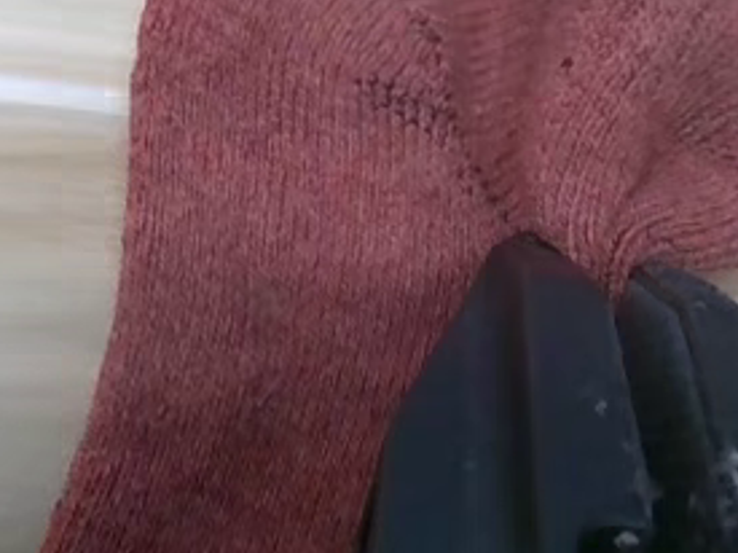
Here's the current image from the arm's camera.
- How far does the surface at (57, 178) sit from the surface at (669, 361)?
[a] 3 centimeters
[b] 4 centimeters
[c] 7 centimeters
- c
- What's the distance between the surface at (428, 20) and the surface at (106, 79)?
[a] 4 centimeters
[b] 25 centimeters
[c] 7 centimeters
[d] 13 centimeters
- a
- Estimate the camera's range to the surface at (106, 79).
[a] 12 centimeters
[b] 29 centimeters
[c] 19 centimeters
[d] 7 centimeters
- a
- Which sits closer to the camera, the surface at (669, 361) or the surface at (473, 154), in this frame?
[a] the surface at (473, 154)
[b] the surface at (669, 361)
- b
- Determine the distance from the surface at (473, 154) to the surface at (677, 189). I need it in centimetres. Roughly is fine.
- 2 centimeters.
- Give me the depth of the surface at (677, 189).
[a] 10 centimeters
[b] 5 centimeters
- a
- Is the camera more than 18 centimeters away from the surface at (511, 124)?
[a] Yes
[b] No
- b
